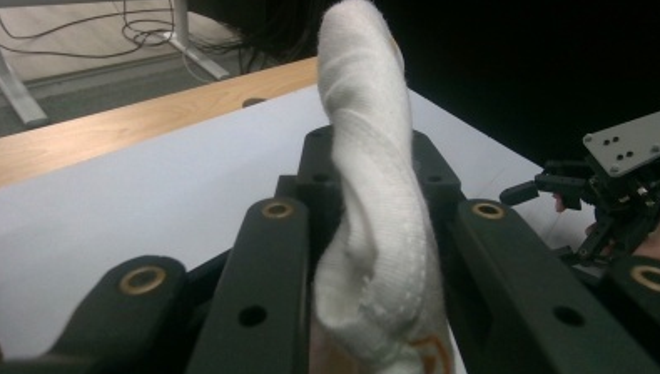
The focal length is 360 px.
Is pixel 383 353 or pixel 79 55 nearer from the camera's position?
pixel 383 353

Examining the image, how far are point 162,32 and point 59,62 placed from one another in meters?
0.564

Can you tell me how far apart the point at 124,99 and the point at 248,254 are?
5.768 ft

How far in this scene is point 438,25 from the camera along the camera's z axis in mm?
957

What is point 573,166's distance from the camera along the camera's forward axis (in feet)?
1.241

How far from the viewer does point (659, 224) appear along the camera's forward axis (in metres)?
0.326

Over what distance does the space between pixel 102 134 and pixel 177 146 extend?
98mm

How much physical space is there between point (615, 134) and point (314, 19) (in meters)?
1.480

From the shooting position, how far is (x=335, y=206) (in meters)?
0.089

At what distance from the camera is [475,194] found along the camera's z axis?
46.2 centimetres

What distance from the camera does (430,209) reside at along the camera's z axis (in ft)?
0.294

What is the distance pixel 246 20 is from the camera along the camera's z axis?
200.8 centimetres

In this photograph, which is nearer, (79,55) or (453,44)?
(453,44)

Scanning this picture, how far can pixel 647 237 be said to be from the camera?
0.334 metres

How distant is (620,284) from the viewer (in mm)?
60

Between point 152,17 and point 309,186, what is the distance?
249.4cm

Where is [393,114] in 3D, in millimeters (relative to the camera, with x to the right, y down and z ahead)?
(15, -17, 87)

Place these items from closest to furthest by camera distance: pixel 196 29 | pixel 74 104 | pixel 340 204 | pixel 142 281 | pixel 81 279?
pixel 142 281
pixel 340 204
pixel 81 279
pixel 74 104
pixel 196 29

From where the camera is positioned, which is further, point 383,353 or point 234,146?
point 234,146

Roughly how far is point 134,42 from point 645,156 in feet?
7.207

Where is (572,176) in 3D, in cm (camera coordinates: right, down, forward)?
(26.0, -1.2, 38.1)

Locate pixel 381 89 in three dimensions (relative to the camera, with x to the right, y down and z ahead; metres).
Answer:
(0.013, -0.024, 0.089)

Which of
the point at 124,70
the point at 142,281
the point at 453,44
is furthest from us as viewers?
the point at 124,70
